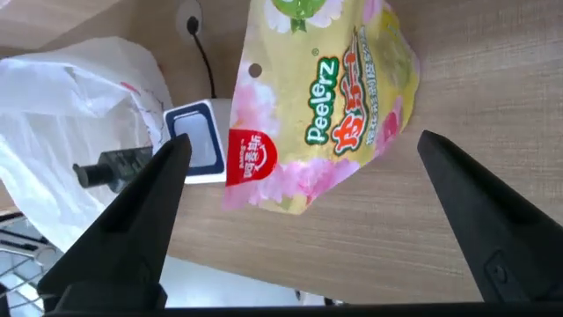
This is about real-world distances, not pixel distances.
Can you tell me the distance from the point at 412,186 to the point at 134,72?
15.43 inches

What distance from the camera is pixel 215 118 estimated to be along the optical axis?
341mm

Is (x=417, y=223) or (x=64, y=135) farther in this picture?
(x=64, y=135)

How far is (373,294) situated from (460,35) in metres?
0.272

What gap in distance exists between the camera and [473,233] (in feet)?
0.295

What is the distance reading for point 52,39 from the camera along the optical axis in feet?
1.994

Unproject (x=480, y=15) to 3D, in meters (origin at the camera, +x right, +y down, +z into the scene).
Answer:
(0.168, -0.120, 0.242)

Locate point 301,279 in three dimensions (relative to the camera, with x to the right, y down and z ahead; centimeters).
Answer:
(2.5, 15.4, 36.3)

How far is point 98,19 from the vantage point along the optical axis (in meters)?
0.551

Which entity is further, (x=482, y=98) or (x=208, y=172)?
(x=208, y=172)

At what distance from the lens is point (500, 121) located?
9.55 inches

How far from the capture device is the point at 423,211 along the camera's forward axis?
0.282 metres

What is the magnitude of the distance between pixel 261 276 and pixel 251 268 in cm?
1.9

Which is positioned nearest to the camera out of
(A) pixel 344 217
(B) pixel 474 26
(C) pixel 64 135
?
(B) pixel 474 26

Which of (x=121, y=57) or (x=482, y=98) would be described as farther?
(x=121, y=57)

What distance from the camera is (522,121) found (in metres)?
0.235

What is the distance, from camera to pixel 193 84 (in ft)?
1.425

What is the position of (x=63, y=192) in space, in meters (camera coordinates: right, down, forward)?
(-0.340, 0.054, 0.446)

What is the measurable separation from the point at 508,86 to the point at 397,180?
0.120 meters

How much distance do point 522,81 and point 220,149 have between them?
29.3 cm

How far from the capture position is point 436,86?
264 mm

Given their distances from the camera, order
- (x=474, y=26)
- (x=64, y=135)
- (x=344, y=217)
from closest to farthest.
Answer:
(x=474, y=26) < (x=344, y=217) < (x=64, y=135)

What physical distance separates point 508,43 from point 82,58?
1.570 feet
